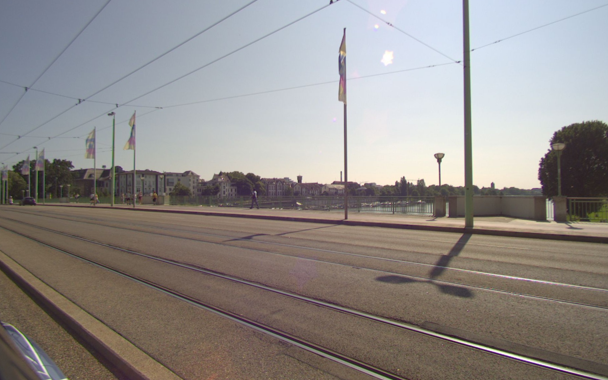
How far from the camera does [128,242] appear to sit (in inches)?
380

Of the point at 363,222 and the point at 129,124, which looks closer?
the point at 363,222

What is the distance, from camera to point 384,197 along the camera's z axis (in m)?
21.2

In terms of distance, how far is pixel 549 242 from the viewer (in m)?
10.4

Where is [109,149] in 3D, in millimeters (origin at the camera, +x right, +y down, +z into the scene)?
(-22561, -4571, 38920)

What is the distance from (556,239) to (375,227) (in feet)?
21.4

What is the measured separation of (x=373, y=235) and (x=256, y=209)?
17.7 meters

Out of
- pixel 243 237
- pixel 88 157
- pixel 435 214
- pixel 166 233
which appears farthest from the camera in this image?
pixel 88 157

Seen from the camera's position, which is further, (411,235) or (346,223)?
(346,223)

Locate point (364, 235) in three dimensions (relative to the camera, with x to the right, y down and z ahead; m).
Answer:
(2.14, 1.58, 11.99)

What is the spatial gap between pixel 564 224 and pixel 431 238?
6.82 metres

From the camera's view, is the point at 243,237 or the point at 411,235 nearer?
the point at 243,237

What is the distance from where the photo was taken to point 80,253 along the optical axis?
7.82m

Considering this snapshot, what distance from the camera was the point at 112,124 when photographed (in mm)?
39057

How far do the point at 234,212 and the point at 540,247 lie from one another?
19.8 meters

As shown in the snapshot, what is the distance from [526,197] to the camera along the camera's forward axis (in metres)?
16.8

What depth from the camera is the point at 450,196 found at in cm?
1840

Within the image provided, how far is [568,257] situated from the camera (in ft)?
25.2

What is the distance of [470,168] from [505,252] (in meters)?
5.97

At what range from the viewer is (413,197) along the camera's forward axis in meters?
20.0

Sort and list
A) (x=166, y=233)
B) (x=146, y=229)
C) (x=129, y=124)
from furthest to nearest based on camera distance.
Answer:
1. (x=129, y=124)
2. (x=146, y=229)
3. (x=166, y=233)

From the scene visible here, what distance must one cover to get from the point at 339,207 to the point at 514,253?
605 inches

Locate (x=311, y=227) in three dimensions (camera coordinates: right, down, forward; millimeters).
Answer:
(350, 1657, 15413)
